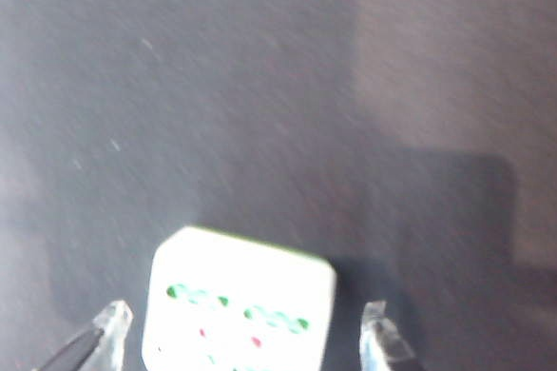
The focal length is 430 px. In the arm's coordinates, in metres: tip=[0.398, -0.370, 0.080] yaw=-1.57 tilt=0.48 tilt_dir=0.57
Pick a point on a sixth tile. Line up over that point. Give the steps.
Sixth tile: at (240, 308)
Going straight down, the gripper lands at: (258, 300)
Gap right in the image ≈ -0.004 m
Gap up in the image ≈ -0.002 m
Image right, in the arm's axes = (cos(yaw), sin(yaw)) = (cos(-1.57), sin(-1.57)) = (0.001, -1.000)
Image up, in the arm's axes = (-sin(yaw), cos(yaw)) = (1.000, 0.001)
Move = gap right * image right + gap up * image up = -0.004 * (0.001, -1.000) + (-0.002) * (1.000, 0.001) = (-0.002, 0.004) m
Goal = tip + move = (0.398, -0.370) + (-0.002, 0.004) = (0.396, -0.366) m
Length of the move = sqrt((-0.002)^2 + 0.004^2) = 0.004 m
Already lined up (within 0.02 m)? 0.004 < 0.02, so yes
